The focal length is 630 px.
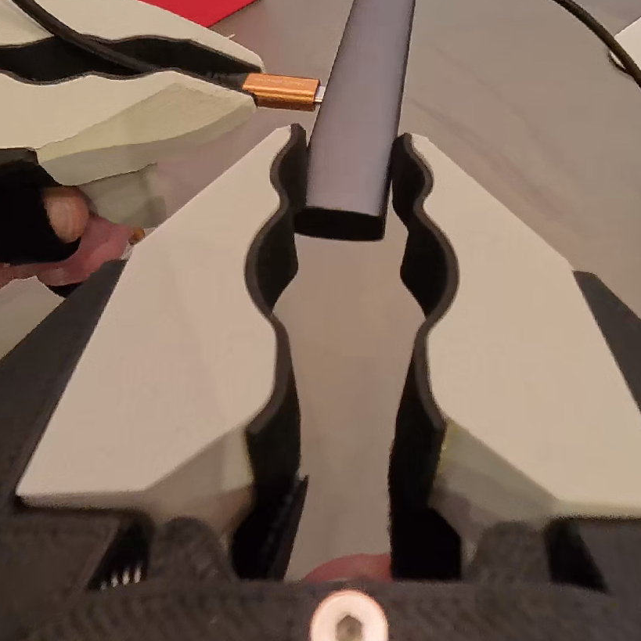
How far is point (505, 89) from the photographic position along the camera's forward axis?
1.229ft

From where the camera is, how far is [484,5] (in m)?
0.430

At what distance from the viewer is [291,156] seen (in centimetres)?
12.0

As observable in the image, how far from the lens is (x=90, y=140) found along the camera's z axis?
0.517ft

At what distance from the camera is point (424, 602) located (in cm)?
5.7

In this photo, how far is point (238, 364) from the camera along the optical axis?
0.080 meters

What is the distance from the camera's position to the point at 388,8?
17.5 cm
